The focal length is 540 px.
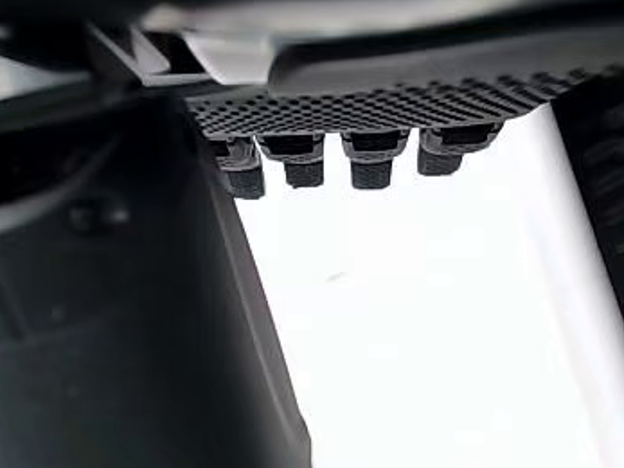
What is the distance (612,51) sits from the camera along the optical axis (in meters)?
0.056

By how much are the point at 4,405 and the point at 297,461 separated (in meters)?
0.037

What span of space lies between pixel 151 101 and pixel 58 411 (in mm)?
32

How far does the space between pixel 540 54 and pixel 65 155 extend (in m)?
0.048

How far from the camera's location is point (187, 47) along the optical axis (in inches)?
2.25

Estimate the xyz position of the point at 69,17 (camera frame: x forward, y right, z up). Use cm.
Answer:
(5.2, -2.2, 1.9)

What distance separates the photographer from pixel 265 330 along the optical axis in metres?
0.070

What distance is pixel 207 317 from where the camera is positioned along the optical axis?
5.7 centimetres

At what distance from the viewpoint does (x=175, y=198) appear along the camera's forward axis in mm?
56

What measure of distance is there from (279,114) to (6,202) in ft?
0.147

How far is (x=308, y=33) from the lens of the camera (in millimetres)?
55

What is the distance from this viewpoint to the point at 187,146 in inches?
2.33

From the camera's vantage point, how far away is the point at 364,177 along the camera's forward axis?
0.143 meters

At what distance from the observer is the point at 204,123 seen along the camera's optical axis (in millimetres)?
86

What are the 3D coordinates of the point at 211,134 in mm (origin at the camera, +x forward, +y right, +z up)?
(94, -17, 16)

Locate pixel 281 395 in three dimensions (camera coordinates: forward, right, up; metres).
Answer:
(0.070, -0.004, -0.021)

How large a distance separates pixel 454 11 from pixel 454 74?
10mm
